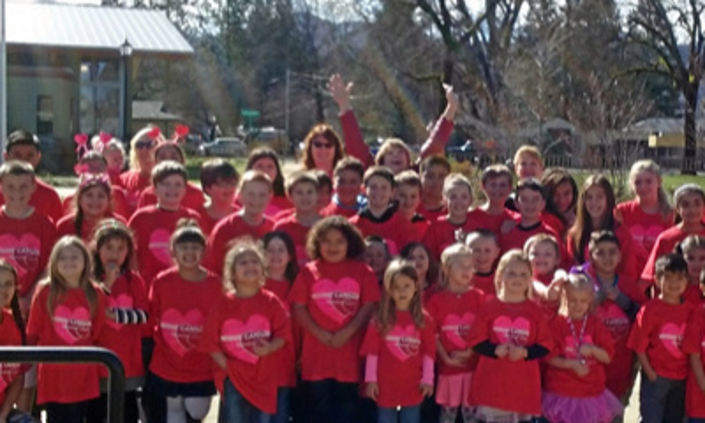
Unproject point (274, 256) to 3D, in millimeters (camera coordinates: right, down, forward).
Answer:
(-428, 246, 5624)

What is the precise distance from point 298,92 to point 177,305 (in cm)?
7455

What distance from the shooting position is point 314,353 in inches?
220

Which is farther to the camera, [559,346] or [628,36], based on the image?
[628,36]

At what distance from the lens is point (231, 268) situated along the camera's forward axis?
534cm

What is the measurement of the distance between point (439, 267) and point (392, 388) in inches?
33.7

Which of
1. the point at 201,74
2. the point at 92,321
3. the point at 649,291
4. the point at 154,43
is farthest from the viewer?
the point at 201,74

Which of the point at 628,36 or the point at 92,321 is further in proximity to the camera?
the point at 628,36

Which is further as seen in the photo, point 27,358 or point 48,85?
point 48,85

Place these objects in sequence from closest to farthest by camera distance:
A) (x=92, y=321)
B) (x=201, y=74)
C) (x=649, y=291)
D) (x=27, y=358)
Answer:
(x=27, y=358) → (x=92, y=321) → (x=649, y=291) → (x=201, y=74)

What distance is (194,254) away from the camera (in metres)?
5.49

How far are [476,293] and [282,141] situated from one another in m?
50.7

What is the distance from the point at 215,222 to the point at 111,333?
1126 millimetres

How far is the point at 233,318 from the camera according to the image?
17.5 feet

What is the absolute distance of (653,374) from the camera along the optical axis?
5467 millimetres

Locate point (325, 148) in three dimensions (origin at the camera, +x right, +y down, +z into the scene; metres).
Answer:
(-0.19, -0.43, 7.12)

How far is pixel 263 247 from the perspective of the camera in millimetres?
5669

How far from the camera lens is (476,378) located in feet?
17.9

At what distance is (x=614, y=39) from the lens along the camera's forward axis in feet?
132

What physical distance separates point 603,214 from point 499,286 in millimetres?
1026

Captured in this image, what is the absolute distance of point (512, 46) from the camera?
39148 mm

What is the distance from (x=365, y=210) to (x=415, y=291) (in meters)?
0.90

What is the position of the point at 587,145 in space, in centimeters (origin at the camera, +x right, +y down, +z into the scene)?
(459, -129, 2014)
